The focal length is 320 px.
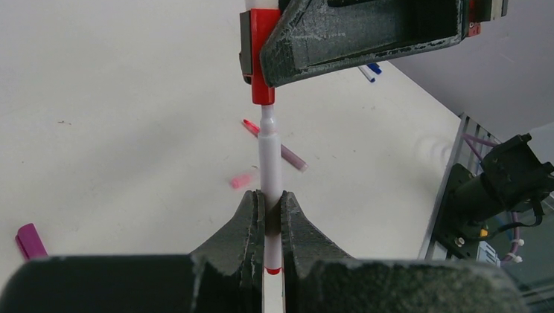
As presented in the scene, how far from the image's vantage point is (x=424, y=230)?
461mm

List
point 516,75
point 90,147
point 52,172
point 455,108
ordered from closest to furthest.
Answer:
point 52,172
point 90,147
point 516,75
point 455,108

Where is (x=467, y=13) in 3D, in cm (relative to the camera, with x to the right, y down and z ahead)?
(7.5, -5.6, 12.6)

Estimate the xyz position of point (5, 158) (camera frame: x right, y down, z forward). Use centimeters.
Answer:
(-24.5, 0.2, 28.9)

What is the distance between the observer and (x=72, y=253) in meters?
0.267

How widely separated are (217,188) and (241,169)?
0.043m

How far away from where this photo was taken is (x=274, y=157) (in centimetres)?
12.7

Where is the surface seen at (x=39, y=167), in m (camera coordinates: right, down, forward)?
(-0.219, 0.010, 0.296)

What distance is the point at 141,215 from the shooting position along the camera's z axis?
30.9 centimetres

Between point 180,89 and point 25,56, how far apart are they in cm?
16.9

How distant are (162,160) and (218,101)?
12.5 centimetres

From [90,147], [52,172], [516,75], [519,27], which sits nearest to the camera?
[52,172]

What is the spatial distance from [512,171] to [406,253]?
0.179m

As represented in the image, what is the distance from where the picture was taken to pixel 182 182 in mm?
347

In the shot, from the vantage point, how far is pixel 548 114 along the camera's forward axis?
66.0cm

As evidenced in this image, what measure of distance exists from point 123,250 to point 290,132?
0.861ft

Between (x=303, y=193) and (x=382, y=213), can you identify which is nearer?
(x=303, y=193)

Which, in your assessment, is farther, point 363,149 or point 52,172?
point 363,149

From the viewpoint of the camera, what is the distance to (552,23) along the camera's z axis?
583 mm

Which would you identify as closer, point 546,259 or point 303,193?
point 303,193

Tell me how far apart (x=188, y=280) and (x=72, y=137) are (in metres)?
0.355

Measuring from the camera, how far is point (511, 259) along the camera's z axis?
501 mm

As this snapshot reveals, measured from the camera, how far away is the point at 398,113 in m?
0.616
